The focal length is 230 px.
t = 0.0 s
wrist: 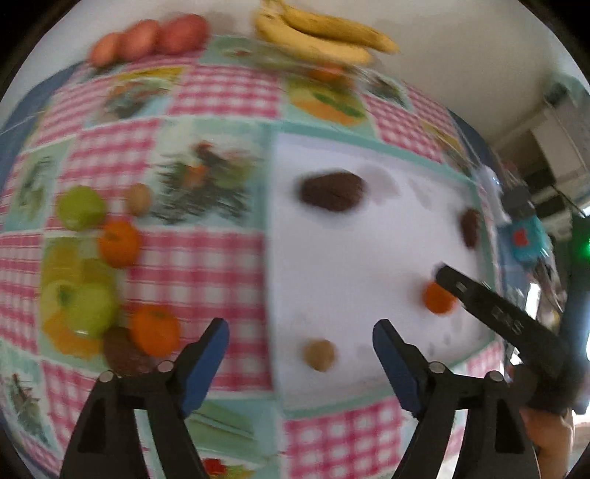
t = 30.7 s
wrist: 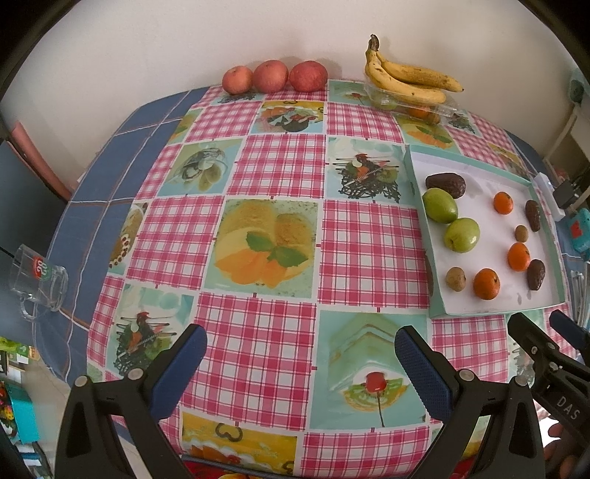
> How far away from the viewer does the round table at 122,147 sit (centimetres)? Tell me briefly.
36.3 centimeters, roughly.
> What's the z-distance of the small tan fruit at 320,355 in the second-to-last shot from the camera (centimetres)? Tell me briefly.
Maybe 15.0 centimeters.
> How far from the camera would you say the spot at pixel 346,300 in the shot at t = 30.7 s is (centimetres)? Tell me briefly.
Depth: 21.8 centimeters.
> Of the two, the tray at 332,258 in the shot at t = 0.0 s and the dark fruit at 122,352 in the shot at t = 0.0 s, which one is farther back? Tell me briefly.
The tray is further away.
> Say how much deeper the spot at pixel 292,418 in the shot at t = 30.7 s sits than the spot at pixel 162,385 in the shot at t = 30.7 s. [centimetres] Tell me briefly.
Something like 10.9 centimeters.
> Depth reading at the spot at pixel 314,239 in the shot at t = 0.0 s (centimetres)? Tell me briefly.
18.8 centimeters, roughly.
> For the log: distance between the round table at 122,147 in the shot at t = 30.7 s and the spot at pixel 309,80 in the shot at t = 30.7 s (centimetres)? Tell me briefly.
Around 44.6 centimeters, point to point.
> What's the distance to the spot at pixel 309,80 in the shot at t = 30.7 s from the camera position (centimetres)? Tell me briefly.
Around 34.6 centimeters.
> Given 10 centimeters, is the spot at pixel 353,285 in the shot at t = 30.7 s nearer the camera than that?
No
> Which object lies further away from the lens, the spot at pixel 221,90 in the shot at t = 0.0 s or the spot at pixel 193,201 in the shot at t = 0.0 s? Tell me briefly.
My answer is the spot at pixel 221,90 in the shot at t = 0.0 s.
